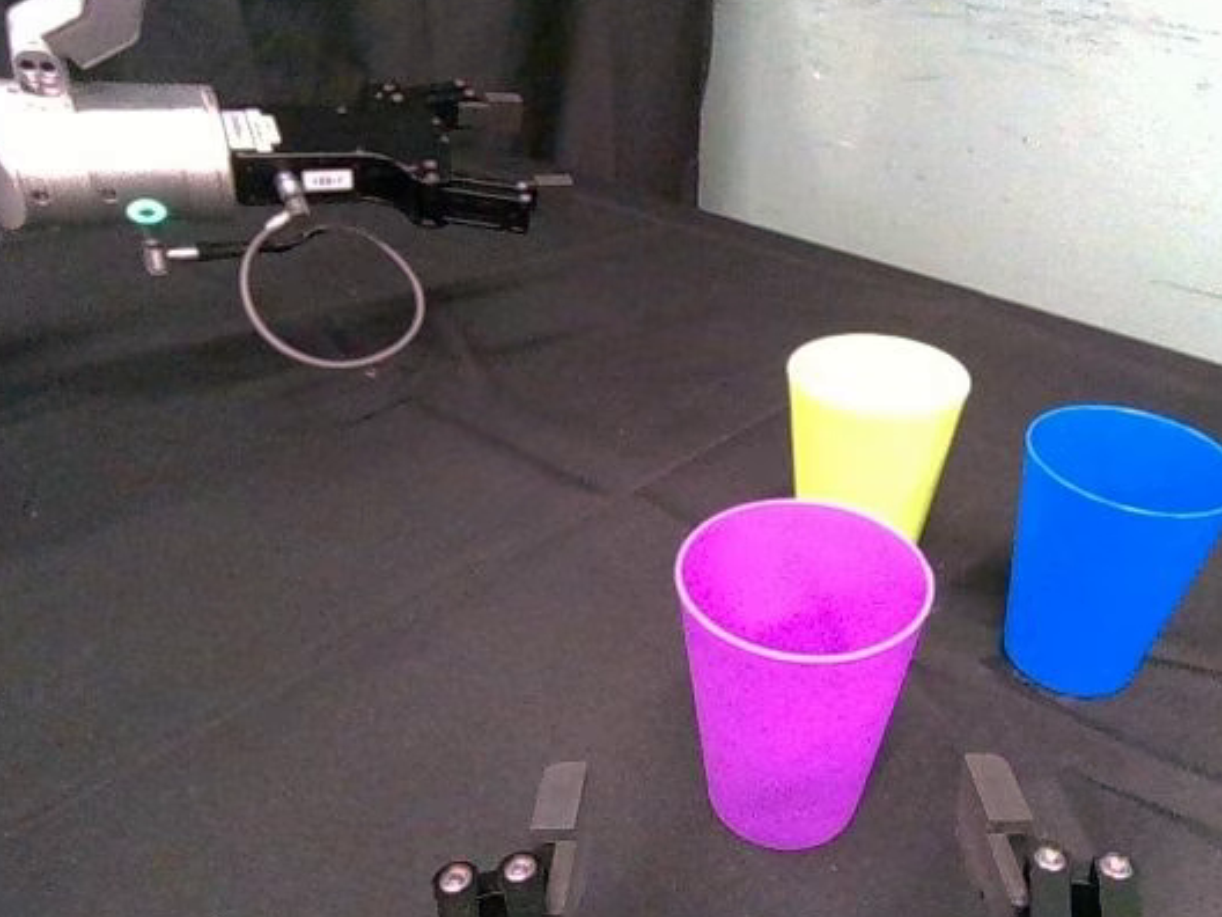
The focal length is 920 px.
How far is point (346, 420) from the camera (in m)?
0.448
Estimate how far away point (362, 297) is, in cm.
57.8
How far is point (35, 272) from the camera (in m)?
0.602
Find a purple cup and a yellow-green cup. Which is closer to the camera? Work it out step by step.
Purple cup: pixel (799, 665), depth ≈ 19.8 cm
Yellow-green cup: pixel (880, 431), depth ≈ 29.6 cm
Comparison: 19.8 < 29.6
Closer to the camera: purple cup
